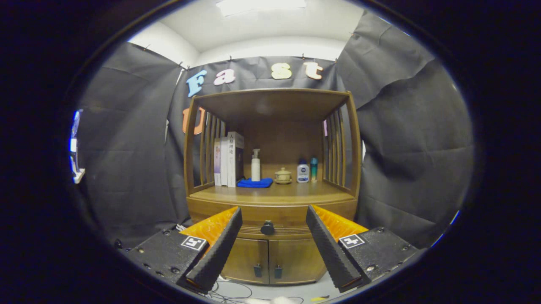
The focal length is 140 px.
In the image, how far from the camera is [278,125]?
72.6 centimetres

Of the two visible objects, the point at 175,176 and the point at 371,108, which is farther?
the point at 175,176

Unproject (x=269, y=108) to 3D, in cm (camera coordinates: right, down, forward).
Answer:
(-1.9, -21.9, 54.2)

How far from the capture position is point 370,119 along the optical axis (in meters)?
0.77

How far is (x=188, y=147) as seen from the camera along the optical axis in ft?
1.27

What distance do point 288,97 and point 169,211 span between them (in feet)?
4.70

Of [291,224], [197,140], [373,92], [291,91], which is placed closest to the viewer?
[291,224]

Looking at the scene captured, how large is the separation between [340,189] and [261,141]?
47.5 centimetres

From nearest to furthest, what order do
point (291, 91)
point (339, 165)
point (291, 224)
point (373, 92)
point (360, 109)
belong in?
point (291, 224)
point (291, 91)
point (339, 165)
point (373, 92)
point (360, 109)

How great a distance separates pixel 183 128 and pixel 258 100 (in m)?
0.94

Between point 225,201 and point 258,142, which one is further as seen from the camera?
point 258,142

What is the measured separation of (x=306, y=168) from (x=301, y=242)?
418mm

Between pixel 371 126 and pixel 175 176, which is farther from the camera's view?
pixel 175 176

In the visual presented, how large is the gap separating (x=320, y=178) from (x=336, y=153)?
220 mm

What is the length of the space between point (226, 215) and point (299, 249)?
14.46 inches

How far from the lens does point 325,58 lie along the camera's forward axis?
1079mm

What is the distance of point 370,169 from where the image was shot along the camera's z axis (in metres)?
0.82

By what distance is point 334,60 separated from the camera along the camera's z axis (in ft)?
3.39

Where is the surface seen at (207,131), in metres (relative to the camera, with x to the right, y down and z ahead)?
(-0.287, -0.110, 0.530)

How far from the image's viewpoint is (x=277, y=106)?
20.44 inches

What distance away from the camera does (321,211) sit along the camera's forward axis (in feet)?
0.41

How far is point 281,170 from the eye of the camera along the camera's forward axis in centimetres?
65.9

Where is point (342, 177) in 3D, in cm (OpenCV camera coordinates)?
(24.9, 9.9, 44.6)
